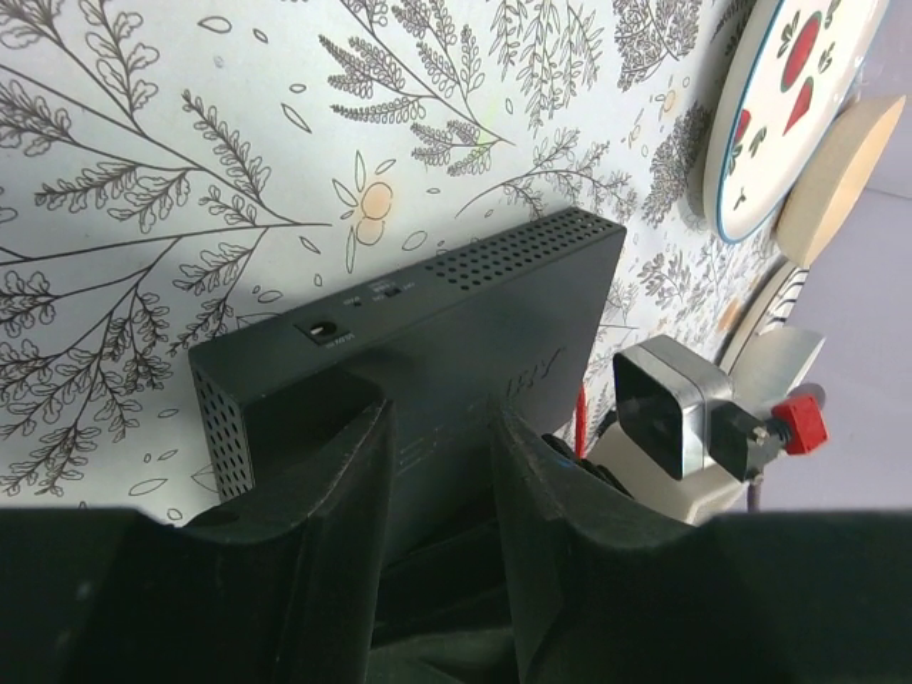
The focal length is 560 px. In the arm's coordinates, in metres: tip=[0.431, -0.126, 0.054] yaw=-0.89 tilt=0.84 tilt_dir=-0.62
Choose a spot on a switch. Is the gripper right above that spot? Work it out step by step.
Switch: pixel (469, 315)
Spot straight below the gripper: (410, 395)
Gap right in the image: about 0.023 m
Gap up in the image: about 0.015 m
Image right, in the arm's axes = (cos(yaw), sin(yaw)) = (cos(-0.89), sin(-0.89)) = (0.629, -0.777)
Image up, in the arm's axes = (-sin(yaw), cos(yaw)) = (0.777, 0.629)
Move = gap right * image right + gap up * image up = 0.023 * (0.629, -0.777) + 0.015 * (0.777, 0.629) = (0.026, -0.008) m
New position = tip + move = (0.431, -0.126) + (0.026, -0.008) = (0.457, -0.134) m
Distance to move = sqrt(0.026^2 + (-0.008)^2) = 0.027 m
Lined up (within 0.02 m)? 0.027 >= 0.02, so no
